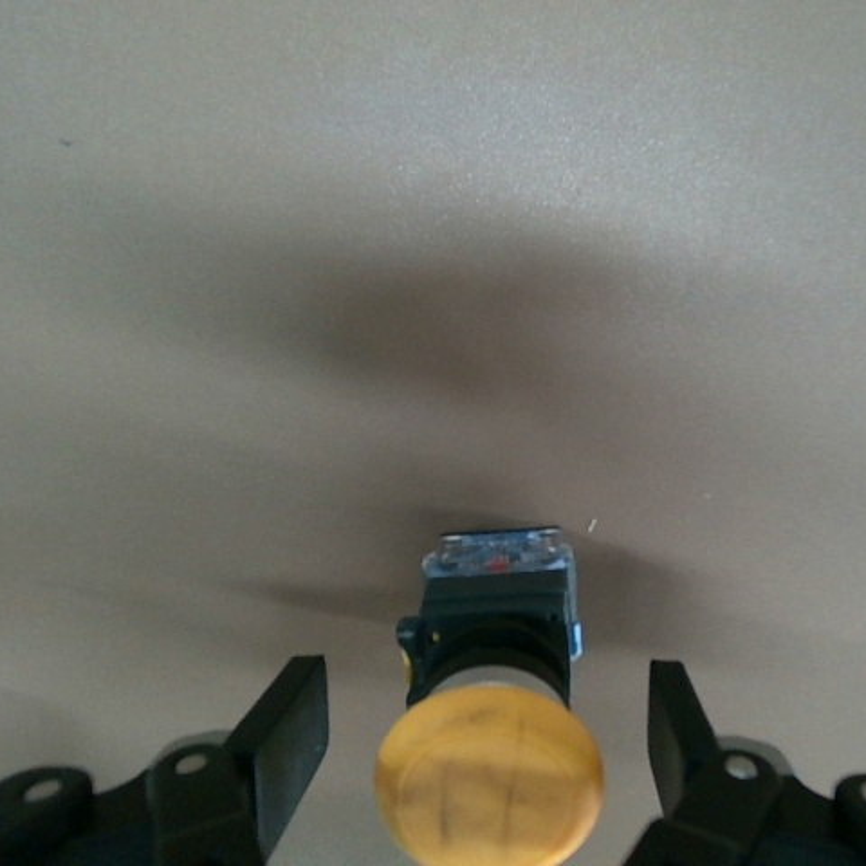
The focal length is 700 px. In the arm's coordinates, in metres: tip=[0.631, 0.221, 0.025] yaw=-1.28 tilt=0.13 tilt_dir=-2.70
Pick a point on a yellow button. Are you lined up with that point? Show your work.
Yellow button: pixel (489, 778)
Spot straight below the gripper: (492, 689)
Offset right in the image ≈ 0.001 m
Offset up in the image ≈ 0.015 m (measured in the arm's xy plane; from this camera angle, the point appears below the landing spot)
Image right, in the arm's axes = (cos(yaw), sin(yaw)) = (cos(-1.28), sin(-1.28)) = (0.287, -0.958)
Image up, in the arm's axes = (-sin(yaw), cos(yaw)) = (0.958, 0.287)
Move = offset right * image right + offset up * image up = 0.001 * (0.287, -0.958) + 0.015 * (0.958, 0.287) = (0.015, 0.003) m
Target = tip + move = (0.631, 0.221) + (0.015, 0.003) = (0.646, 0.224) m
Distance to move = sqrt(0.015^2 + 0.003^2) = 0.015 m
Lined up (within 0.02 m)? 0.015 < 0.02, so yes
